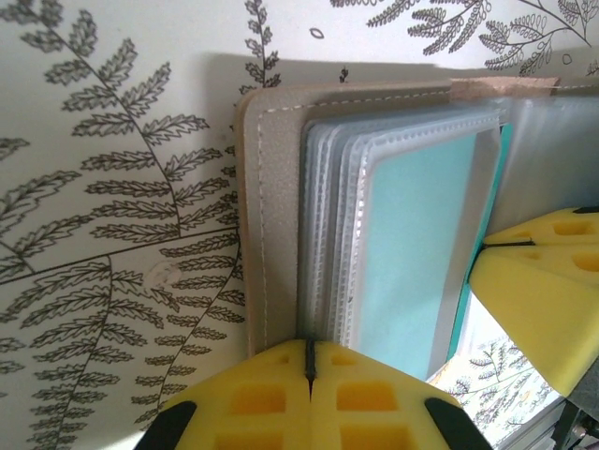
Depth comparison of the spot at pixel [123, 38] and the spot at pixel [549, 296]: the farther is the spot at pixel [549, 296].
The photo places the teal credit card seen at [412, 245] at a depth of nine centimetres.
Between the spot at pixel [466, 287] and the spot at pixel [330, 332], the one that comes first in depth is the spot at pixel [330, 332].
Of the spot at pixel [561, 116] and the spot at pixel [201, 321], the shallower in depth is the spot at pixel [201, 321].
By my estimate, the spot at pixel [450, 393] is seventeen centimetres from the camera.
